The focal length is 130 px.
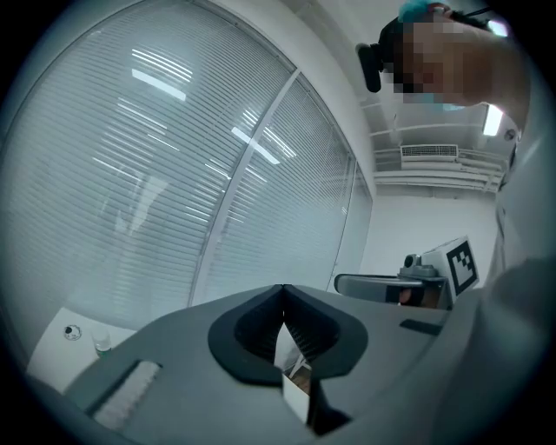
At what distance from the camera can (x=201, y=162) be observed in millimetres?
392

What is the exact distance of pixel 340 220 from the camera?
3.541ft

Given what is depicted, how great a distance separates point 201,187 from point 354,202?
1.37 metres

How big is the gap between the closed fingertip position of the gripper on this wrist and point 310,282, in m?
0.89

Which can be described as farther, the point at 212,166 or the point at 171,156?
the point at 212,166

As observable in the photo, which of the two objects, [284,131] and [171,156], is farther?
[284,131]

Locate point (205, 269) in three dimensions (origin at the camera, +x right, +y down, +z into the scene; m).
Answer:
(-0.254, 0.166, 0.404)

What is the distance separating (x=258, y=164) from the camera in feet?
1.78

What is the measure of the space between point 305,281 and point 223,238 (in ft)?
2.07

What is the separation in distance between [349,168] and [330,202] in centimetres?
55.4

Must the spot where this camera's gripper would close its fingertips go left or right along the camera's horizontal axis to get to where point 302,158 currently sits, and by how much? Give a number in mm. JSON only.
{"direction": "right", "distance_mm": 133}

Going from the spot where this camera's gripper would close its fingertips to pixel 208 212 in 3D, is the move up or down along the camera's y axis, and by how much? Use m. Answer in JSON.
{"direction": "up", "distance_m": 0.086}

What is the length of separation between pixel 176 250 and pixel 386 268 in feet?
7.35

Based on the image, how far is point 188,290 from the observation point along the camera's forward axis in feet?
1.28

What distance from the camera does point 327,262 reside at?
1.00 m

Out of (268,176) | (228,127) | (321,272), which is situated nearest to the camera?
(228,127)

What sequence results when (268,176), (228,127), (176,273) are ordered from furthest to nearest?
(268,176)
(228,127)
(176,273)

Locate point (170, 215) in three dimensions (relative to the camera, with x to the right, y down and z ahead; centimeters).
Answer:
(-34.6, -2.1, 35.0)

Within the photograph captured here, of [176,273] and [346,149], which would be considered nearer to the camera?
[176,273]

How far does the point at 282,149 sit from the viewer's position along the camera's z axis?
62.4cm

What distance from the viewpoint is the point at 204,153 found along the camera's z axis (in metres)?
0.39

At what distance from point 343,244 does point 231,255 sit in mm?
1053

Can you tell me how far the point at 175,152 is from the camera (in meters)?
0.33

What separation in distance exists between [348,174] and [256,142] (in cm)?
104.2

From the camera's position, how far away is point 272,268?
646 mm

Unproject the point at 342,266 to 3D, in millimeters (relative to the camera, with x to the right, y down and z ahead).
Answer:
(644, 452, 1212)

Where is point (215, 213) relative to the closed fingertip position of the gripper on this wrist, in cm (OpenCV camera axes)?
(-23.9, -8.4, 33.6)
